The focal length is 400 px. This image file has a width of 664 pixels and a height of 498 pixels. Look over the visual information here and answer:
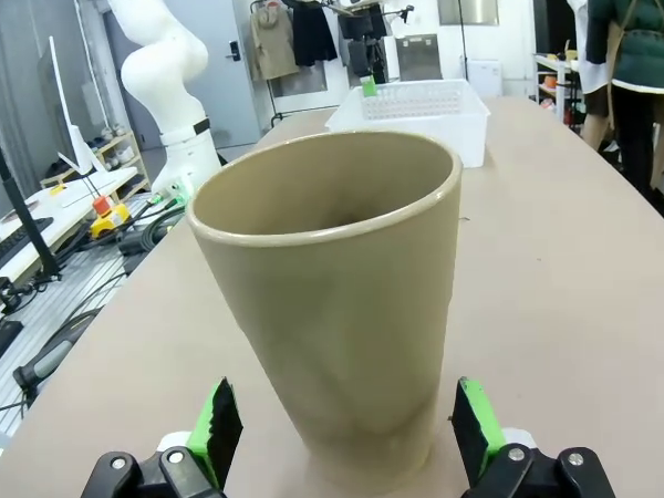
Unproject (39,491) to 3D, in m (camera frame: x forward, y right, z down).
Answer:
(0.185, -0.204, 0.164)

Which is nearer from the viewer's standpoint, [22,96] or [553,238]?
[553,238]

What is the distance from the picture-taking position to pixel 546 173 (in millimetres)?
456

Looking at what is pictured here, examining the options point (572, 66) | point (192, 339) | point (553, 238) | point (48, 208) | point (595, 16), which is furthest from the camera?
point (572, 66)

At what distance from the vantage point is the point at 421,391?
133 mm

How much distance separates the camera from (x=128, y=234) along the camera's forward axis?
772 mm

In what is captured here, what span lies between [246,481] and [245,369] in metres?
0.089

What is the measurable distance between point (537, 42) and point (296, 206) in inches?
169.23

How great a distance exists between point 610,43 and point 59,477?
6.924 ft

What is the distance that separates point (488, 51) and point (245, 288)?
165.54 inches

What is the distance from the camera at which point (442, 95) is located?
2.266 ft

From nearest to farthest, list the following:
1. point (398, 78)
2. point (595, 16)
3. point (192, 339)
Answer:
point (192, 339)
point (595, 16)
point (398, 78)

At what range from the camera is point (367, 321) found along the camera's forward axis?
103 millimetres

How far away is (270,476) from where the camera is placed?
0.194m

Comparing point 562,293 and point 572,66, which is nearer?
point 562,293

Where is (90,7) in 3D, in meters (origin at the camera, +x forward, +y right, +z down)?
(2.935, -2.394, -2.420)

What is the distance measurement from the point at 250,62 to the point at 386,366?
425.5cm

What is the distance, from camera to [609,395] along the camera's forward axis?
19.0cm

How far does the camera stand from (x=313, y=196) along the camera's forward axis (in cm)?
16.7

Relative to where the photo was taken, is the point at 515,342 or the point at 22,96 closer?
the point at 515,342

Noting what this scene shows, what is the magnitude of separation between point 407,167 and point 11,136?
10.359 feet

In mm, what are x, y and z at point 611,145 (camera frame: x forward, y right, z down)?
(2306, 1983, -763)

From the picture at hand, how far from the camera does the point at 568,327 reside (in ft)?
0.803
